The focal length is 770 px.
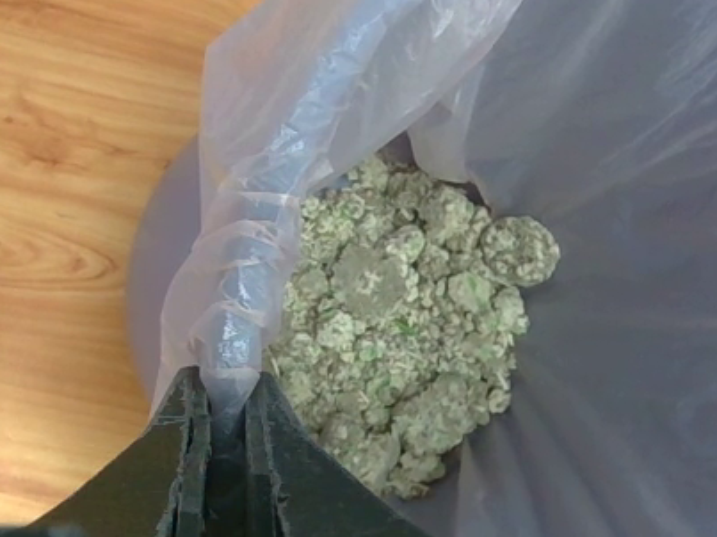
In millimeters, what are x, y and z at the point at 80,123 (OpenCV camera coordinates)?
(-153, -80, 410)

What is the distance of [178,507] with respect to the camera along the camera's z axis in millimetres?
82

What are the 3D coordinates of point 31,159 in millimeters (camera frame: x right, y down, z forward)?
(-176, -59, 397)

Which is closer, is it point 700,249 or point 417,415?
point 700,249

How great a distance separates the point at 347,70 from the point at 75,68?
0.338 m

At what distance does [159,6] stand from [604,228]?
0.271m

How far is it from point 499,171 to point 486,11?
230 mm

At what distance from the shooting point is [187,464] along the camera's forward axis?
9.5 cm

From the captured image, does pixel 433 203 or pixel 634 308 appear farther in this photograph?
pixel 433 203

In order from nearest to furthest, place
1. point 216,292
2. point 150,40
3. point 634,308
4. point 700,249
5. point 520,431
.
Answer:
point 216,292
point 700,249
point 634,308
point 520,431
point 150,40

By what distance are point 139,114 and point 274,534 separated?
1.259 feet

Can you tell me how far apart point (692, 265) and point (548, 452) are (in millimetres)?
101

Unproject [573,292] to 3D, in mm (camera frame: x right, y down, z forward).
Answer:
(98, 12, 378)

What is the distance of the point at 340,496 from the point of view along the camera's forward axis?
0.087 metres

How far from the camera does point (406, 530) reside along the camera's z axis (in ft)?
0.251

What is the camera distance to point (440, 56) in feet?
0.478

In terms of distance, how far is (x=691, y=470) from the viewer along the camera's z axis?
0.998ft

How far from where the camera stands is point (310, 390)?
0.379 meters

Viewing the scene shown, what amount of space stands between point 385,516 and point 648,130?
27.3 centimetres

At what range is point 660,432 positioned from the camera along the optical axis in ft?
1.048

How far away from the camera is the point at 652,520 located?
304 millimetres

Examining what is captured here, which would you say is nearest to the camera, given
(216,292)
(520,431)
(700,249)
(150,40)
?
(216,292)

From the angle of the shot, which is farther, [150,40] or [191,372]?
[150,40]
